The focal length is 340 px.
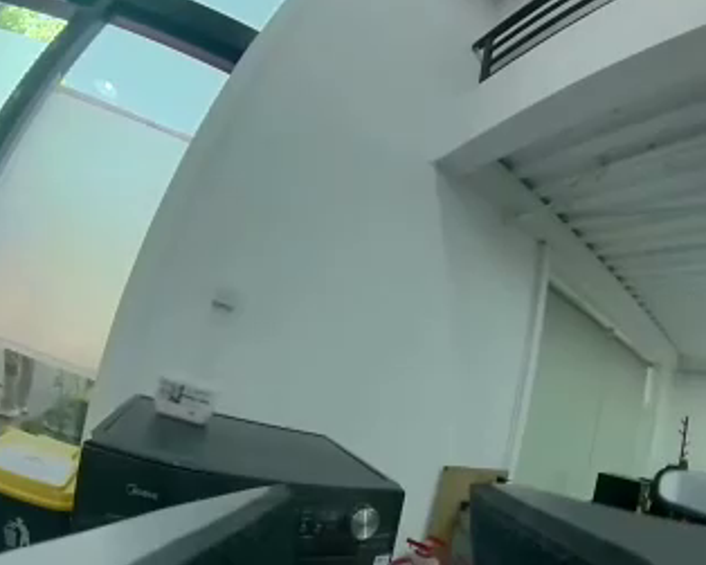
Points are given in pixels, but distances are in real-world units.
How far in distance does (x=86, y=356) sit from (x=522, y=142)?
2.306 meters

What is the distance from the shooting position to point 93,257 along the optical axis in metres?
1.373

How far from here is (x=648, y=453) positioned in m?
3.181

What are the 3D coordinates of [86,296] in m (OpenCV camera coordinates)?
(-1.200, 0.034, 1.334)

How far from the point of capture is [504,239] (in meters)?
2.109

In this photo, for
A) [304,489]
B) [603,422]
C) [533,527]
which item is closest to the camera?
[533,527]

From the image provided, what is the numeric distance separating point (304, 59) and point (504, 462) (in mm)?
2616

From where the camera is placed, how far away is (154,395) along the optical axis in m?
1.129

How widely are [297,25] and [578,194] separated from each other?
79.79 inches

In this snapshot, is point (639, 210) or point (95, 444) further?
point (639, 210)

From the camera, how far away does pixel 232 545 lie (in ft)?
0.190

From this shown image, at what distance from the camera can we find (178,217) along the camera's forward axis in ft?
4.172

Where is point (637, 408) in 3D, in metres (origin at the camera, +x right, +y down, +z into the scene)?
(3.512, 1.496, 3.168)

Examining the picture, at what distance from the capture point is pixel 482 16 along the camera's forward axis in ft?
8.138

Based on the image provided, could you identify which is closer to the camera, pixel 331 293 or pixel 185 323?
pixel 185 323

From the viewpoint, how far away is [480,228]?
2.009 meters

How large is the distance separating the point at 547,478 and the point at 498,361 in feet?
4.262

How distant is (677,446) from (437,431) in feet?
13.690

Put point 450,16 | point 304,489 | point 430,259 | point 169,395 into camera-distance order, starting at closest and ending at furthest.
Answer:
1. point 304,489
2. point 169,395
3. point 430,259
4. point 450,16

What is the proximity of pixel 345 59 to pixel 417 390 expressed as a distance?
6.012ft

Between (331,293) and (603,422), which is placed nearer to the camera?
(331,293)

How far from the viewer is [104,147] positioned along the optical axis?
146.8cm

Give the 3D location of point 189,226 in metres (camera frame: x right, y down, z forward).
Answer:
(-0.642, -0.229, 1.287)
